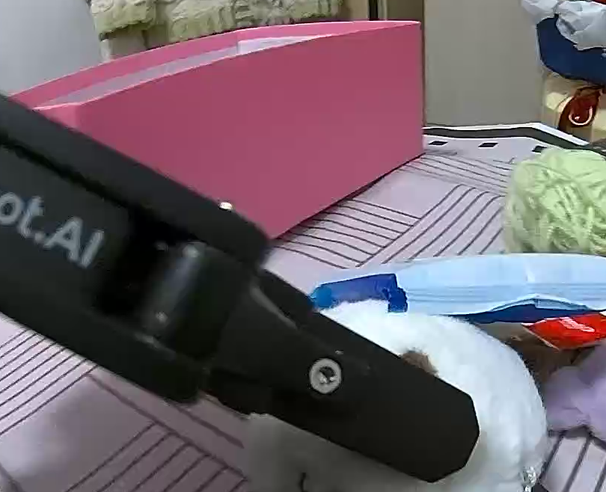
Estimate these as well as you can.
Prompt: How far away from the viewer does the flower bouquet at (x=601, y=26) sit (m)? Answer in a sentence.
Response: Along the camera's viewing axis, the flower bouquet at (x=601, y=26) is 0.634 m out.

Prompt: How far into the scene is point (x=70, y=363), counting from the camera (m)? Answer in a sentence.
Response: Point (x=70, y=363) has a depth from the camera of 0.250 m.

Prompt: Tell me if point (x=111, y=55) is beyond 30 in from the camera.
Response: yes

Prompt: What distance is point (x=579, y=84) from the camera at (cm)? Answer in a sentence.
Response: The depth of point (x=579, y=84) is 75.0 cm.

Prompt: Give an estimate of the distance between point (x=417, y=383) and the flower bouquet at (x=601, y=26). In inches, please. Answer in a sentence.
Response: The vector from point (x=417, y=383) to the flower bouquet at (x=601, y=26) has a length of 29.0 in.

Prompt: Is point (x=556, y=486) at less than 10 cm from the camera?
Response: no

